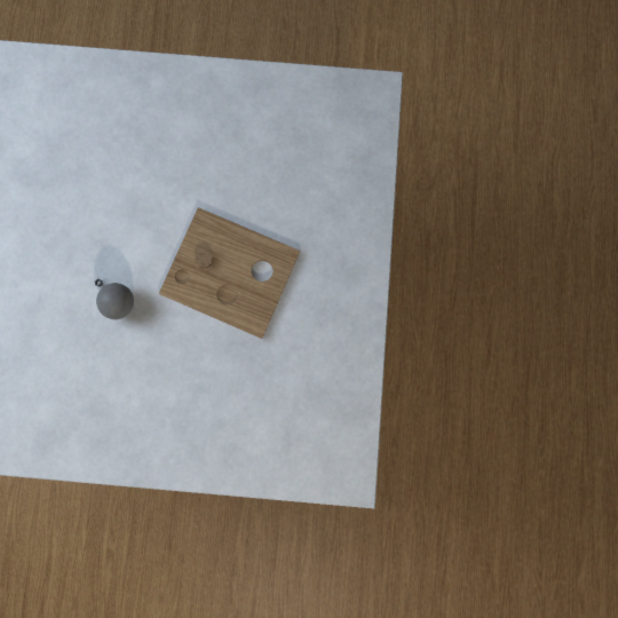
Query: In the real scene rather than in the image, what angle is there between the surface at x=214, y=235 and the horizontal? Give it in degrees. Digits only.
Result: 0
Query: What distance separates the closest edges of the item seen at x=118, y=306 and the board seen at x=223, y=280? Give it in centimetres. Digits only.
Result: 5
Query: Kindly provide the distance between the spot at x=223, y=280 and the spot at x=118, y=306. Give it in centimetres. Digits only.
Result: 19
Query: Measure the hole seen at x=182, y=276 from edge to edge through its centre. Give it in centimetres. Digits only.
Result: 3
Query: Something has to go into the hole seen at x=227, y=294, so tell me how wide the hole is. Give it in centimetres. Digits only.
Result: 4
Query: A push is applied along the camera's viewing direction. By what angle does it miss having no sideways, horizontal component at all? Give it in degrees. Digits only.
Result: 7
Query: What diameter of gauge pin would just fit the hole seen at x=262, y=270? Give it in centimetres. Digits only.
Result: 4
